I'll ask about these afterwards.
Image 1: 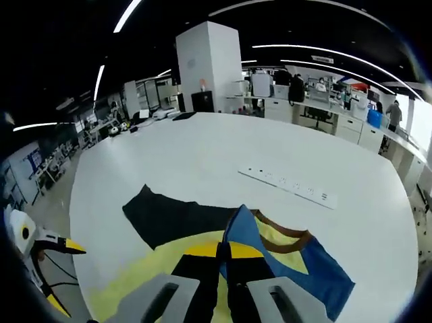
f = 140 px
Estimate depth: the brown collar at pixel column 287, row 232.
Around 24.1 cm.
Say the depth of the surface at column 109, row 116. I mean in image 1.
Around 406.7 cm.
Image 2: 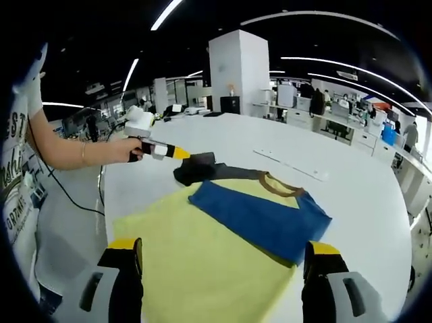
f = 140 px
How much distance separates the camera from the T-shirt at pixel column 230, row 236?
Around 25.3 cm.
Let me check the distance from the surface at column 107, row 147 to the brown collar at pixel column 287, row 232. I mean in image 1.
Around 124.1 cm.
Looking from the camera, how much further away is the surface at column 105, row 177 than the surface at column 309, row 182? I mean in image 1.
Around 13.7 cm.
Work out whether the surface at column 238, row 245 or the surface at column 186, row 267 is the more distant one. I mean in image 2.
The surface at column 238, row 245.
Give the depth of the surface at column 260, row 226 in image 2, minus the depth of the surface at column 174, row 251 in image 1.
4.2 cm.
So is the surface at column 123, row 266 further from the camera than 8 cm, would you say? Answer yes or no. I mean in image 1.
Yes.
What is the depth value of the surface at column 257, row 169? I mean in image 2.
Around 45.2 cm.
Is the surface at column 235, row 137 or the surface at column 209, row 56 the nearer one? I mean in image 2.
The surface at column 235, row 137.
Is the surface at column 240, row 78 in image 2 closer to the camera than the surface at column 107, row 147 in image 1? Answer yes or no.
No.
